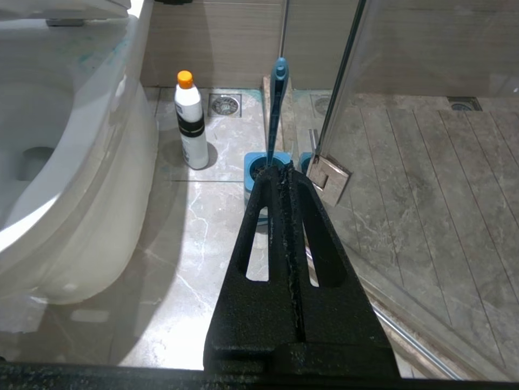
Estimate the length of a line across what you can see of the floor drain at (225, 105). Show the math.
Physical size: about 9.2 cm
Edge pixels: (210, 105), (239, 105)
Size in pixels = 239 - 210 = 29 px
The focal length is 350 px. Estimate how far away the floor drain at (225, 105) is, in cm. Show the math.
Depth = focal length * physical size / size in pixels = 350 * 9.2 / 29 = 111.0 cm
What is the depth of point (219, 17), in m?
0.928
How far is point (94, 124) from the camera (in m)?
0.486
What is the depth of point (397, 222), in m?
0.534
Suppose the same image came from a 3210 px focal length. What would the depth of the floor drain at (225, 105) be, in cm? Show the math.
Depth = focal length * physical size / size in pixels = 3210 * 9.2 / 29 = 1018.3 cm
